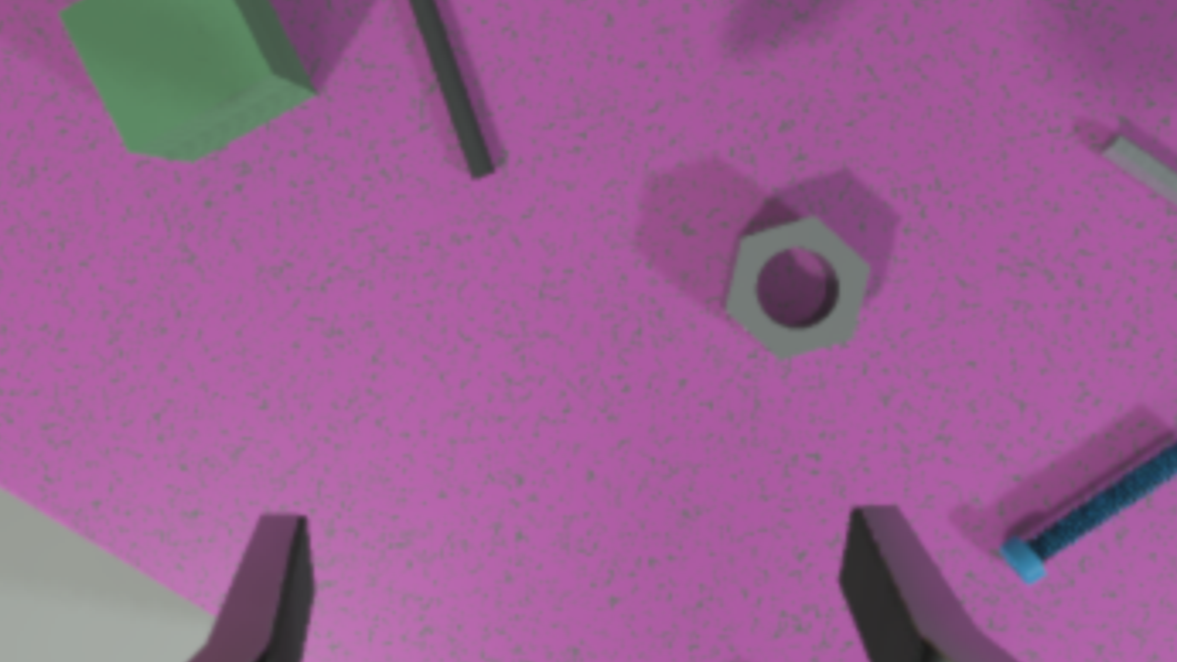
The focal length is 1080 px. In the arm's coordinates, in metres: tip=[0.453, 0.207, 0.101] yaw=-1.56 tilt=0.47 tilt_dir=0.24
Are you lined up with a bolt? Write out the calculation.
Bolt: at (1100, 510)
Spot straight below the gripper: (596, 410)
Error right in the image ≈ 0.101 m
Error up in the image ≈ -0.018 m
Image right, in the arm's axes = (cos(yaw), sin(yaw)) = (cos(-1.56), sin(-1.56)) = (0.011, -1.000)
Image up, in the arm's axes = (-sin(yaw), cos(yaw)) = (1.000, 0.011)
Move = error right × image right + error up × image up = 0.101 × (0.011, -1.000) + (-0.018) × (1.000, 0.011) = (-0.017, -0.101) m
Target = tip + move = (0.453, 0.207) + (-0.017, -0.101) = (0.436, 0.106) m
Distance to move = √((-0.017)² + (-0.101)²) = 0.102 m
Lined up (within 0.02 m)? 0.102 ≥ 0.02, so no
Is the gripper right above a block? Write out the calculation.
Block: at (185, 52)
Spot straight below the gripper: (596, 410)
Error right in the image ≈ -0.077 m
Error up in the image ≈ 0.073 m
Image right, in the arm's axes = (cos(yaw), sin(yaw)) = (cos(-1.56), sin(-1.56)) = (0.011, -1.000)
Image up, in the arm's axes = (-sin(yaw), cos(yaw)) = (1.000, 0.011)
Move = error right × image right + error up × image up = -0.077 × (0.011, -1.000) + 0.073 × (1.000, 0.011) = (0.072, 0.078) m
Target = tip + move = (0.453, 0.207) + (0.072, 0.078) = (0.525, 0.285) m
Distance to move = √(0.072² + 0.078²) = 0.106 m
Lined up (within 0.02 m)? 0.106 ≥ 0.02, so no
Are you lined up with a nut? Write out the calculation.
Nut: at (830, 308)
Spot straight below the gripper: (596, 410)
Error right in the image ≈ 0.047 m
Error up in the image ≈ 0.023 m
Image right, in the arm's axes = (cos(yaw), sin(yaw)) = (cos(-1.56), sin(-1.56)) = (0.011, -1.000)
Image up, in the arm's axes = (-sin(yaw), cos(yaw)) = (1.000, 0.011)
Move = error right × image right + error up × image up = 0.047 × (0.011, -1.000) + 0.023 × (1.000, 0.011) = (0.024, -0.047) m
Target = tip + move = (0.453, 0.207) + (0.024, -0.047) = (0.477, 0.160) m
Distance to move = √(0.024² + (-0.047)²) = 0.053 m
Lined up (within 0.02 m)? 0.053 ≥ 0.02, so no
